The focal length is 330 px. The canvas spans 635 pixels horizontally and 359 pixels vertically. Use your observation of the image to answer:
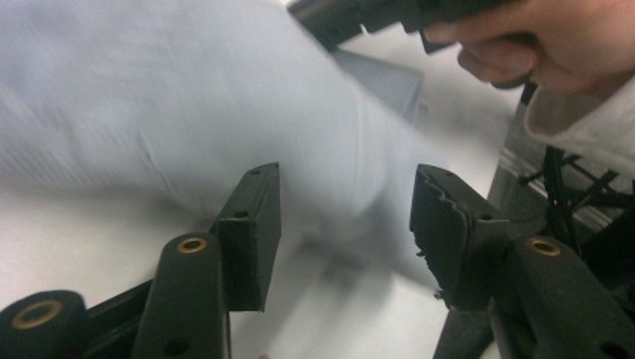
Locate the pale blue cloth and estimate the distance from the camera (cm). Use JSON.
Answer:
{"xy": [187, 112], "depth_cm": 14.3}

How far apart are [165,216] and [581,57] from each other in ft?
0.719

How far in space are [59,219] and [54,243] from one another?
0.011m

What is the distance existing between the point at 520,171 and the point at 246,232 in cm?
129.0

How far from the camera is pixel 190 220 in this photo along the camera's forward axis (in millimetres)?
160

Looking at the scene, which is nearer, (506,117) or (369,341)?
(369,341)

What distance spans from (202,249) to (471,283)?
6.0cm

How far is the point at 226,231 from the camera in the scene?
7.3cm

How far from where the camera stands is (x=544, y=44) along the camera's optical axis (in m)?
0.162

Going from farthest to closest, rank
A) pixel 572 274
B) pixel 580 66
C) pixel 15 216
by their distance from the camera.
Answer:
pixel 580 66 > pixel 15 216 > pixel 572 274

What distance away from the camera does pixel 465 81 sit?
28.0 centimetres

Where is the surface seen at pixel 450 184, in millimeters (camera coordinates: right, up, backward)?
(37, -1, -90)

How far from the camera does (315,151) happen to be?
13.0 cm

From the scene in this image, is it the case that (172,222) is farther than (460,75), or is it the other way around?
(460,75)

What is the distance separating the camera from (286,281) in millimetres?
157

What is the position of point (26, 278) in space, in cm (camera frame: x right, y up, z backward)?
(-11.8, -4.0, -13.1)

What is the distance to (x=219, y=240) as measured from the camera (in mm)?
72

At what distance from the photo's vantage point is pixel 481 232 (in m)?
0.072
